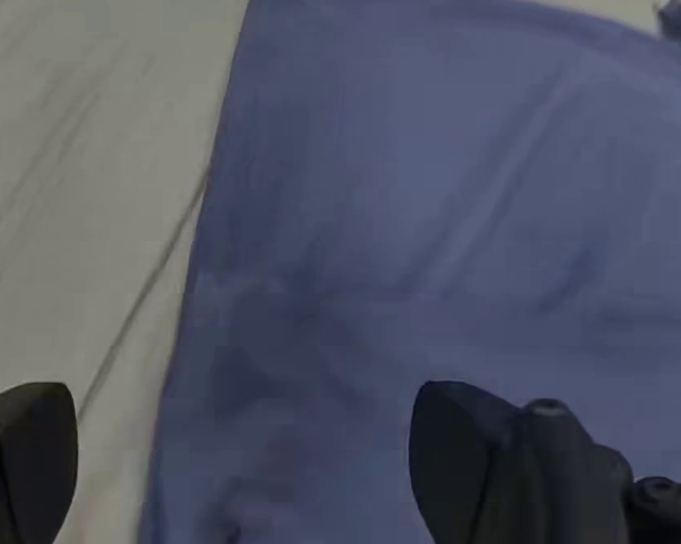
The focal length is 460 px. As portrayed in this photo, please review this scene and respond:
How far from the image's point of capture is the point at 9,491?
2.60 inches

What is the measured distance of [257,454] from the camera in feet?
0.574

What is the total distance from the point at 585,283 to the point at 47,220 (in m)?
0.278

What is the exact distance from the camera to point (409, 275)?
0.218 meters

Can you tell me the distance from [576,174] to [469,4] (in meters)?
0.163

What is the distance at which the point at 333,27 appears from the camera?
10.96 inches

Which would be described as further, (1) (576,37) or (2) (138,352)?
(1) (576,37)

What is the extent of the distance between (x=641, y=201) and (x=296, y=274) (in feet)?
0.771

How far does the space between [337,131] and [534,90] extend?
0.154 meters

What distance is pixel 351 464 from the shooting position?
180mm

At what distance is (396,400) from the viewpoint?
0.635 feet

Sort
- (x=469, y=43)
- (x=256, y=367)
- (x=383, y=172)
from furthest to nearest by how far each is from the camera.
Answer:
(x=469, y=43), (x=383, y=172), (x=256, y=367)

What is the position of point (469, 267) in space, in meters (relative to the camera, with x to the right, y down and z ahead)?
(0.063, -0.001, 0.226)

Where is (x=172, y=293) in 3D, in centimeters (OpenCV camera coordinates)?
(-7.2, 1.1, 19.2)

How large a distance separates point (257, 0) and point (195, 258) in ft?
0.642

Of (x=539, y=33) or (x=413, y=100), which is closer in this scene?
(x=413, y=100)

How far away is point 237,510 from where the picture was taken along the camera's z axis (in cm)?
16.5

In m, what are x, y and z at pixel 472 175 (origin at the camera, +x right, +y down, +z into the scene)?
(0.074, -0.051, 0.249)

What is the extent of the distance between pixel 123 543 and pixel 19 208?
6.40 inches

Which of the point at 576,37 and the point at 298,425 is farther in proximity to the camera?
the point at 576,37

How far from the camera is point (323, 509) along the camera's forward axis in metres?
0.171

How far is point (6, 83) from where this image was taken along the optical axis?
21.4 centimetres

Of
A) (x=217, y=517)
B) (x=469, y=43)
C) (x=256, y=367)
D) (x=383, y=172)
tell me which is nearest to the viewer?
(x=217, y=517)
